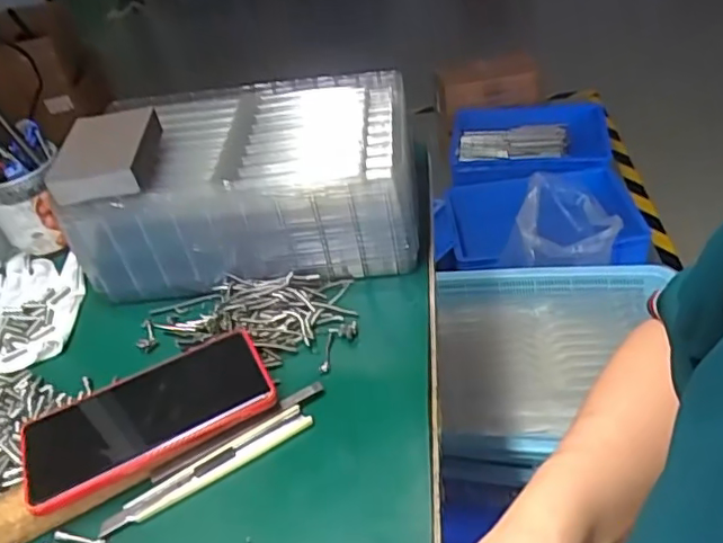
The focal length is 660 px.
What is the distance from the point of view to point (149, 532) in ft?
1.289

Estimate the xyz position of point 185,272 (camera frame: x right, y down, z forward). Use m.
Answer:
(-0.144, 0.000, 0.536)

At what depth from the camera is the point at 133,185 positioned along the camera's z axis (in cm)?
48.9

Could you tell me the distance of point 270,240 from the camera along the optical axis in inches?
20.23

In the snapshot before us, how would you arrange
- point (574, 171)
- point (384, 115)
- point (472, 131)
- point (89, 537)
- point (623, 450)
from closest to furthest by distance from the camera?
point (623, 450) < point (89, 537) < point (384, 115) < point (574, 171) < point (472, 131)

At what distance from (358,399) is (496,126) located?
57.82 inches

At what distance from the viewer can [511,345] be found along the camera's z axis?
32.05 inches

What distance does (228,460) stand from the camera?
0.422 meters

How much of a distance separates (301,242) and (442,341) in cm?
33.9

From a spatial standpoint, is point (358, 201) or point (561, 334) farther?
point (561, 334)

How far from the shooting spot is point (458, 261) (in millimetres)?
1341

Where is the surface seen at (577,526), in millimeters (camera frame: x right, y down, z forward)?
(89, 105, 271)

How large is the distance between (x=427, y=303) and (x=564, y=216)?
2.671 feet

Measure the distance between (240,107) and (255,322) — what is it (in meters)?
0.193

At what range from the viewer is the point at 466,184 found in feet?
5.105

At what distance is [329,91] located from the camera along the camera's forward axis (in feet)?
1.954

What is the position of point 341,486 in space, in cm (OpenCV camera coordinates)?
(-1.2, 13.2, 40.4)

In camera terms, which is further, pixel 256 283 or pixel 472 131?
pixel 472 131

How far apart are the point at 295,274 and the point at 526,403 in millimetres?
357

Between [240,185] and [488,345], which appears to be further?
[488,345]

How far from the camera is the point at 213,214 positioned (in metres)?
0.496

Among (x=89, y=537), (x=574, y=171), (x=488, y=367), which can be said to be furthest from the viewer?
(x=574, y=171)

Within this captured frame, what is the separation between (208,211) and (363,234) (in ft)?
0.389
